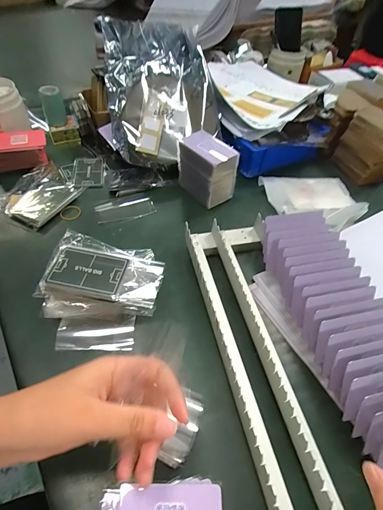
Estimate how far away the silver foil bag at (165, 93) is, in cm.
55.5
